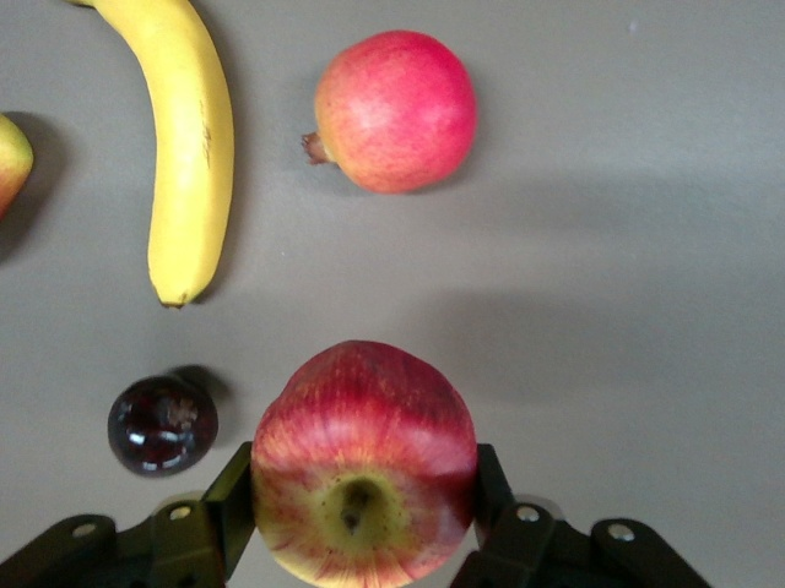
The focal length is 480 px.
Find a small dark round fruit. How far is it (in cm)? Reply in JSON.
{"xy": [162, 425], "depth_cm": 26.8}
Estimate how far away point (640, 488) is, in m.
0.314
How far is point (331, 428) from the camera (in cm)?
12.5
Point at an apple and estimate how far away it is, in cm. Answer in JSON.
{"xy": [363, 429], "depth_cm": 12.5}
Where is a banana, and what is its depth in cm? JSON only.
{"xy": [194, 147], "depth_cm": 24.5}
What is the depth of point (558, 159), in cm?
27.1
